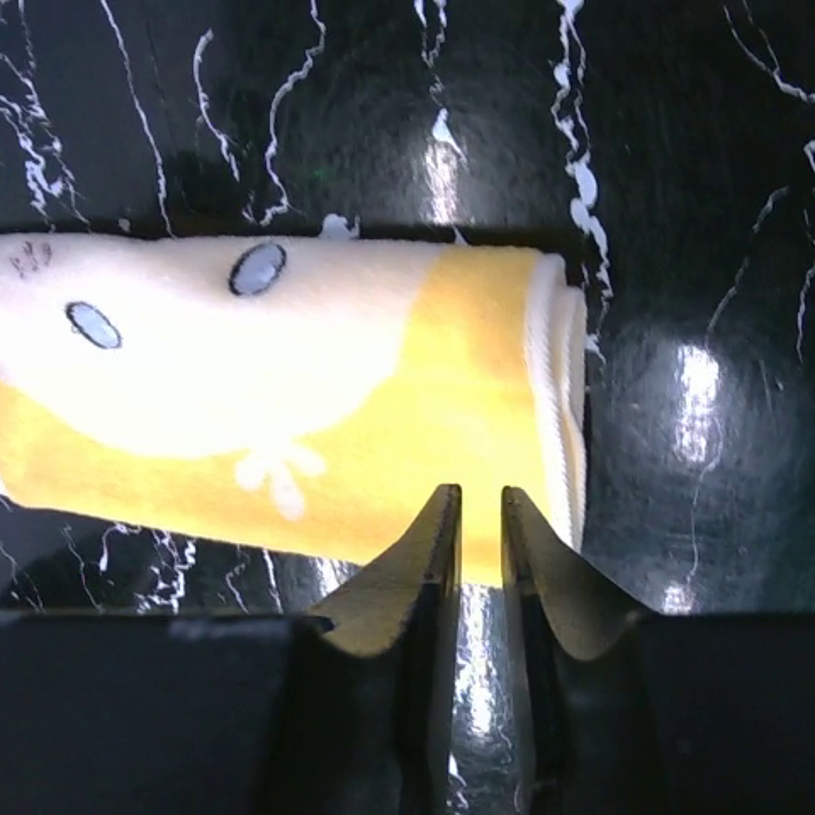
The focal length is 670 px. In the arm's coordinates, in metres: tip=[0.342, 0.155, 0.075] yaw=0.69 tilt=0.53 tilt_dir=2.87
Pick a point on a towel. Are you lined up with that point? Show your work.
Towel: pixel (279, 394)
Spot straight below the gripper: (526, 426)
Gap right in the image ≈ -0.083 m
Gap up in the image ≈ -0.003 m
Image right, in the arm's axes = (cos(yaw), sin(yaw)) = (cos(0.69), sin(0.69)) = (0.771, 0.637)
Image up, in the arm's axes = (-sin(yaw), cos(yaw)) = (-0.637, 0.771)
Move = gap right · image right + gap up · image up = -0.083 · (0.771, 0.637) + (-0.003) · (-0.637, 0.771) = (-0.062, -0.055) m
Target = tip + move = (0.342, 0.155) + (-0.062, -0.055) = (0.280, 0.100) m
Length of the move = √((-0.062)² + (-0.055)²) = 0.083 m
Lined up (within 0.02 m)? 0.083 ≥ 0.02, so no
